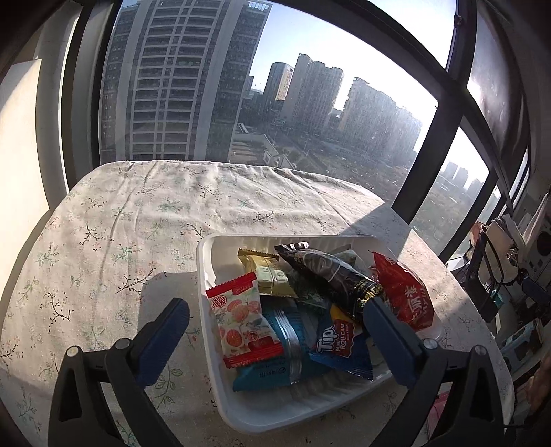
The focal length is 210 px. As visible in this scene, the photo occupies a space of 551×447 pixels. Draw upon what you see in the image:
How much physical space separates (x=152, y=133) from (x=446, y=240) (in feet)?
6.406

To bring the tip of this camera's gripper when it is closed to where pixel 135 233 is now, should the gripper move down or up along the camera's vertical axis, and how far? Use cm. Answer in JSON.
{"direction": "up", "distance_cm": 4.1}

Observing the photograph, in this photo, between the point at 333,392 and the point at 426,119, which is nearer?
the point at 333,392

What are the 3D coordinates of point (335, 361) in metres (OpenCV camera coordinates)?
(0.047, 0.096, 0.140)

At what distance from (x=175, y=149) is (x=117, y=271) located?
381 mm

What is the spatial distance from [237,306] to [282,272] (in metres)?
0.068

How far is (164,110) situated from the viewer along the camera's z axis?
38.1cm

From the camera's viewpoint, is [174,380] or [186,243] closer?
[174,380]

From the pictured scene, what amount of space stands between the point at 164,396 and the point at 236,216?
25.7 centimetres

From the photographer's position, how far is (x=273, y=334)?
0.450 ft

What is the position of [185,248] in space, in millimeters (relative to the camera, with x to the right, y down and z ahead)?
(-110, 12, 240)

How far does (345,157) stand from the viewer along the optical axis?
23.96 inches

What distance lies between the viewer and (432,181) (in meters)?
0.640

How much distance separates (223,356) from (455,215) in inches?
64.50

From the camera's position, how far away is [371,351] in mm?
159

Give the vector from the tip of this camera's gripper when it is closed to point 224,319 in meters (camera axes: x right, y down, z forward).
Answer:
(-0.038, 0.025, 0.014)

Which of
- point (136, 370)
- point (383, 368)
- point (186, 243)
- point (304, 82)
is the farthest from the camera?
point (304, 82)

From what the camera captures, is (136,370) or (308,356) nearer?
(136,370)

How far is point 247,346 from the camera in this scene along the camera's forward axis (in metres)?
0.135

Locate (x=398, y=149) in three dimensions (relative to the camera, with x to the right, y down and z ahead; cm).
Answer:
(44.9, -32.8, 63.1)

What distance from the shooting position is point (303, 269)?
0.698 feet

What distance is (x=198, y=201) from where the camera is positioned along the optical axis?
1.050 feet

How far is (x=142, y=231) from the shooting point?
23.8 cm

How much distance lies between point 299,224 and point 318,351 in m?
0.230

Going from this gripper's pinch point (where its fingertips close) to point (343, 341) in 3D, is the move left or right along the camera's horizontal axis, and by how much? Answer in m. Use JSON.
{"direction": "right", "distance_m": 0.055}

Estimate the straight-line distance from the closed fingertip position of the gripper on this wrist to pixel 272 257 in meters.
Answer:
0.107

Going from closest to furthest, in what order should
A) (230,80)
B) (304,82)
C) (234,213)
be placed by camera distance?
(234,213) → (230,80) → (304,82)
